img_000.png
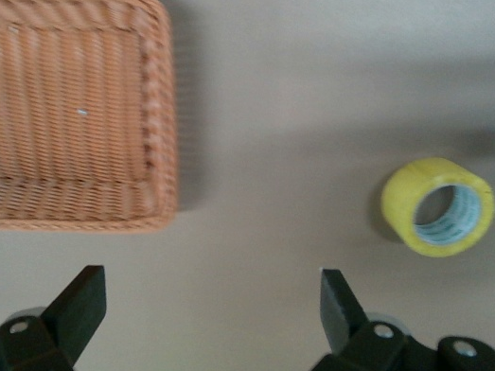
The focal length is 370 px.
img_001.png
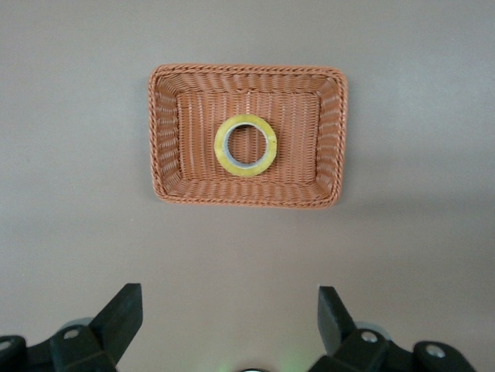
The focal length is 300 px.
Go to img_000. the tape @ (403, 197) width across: 4.8 inches.
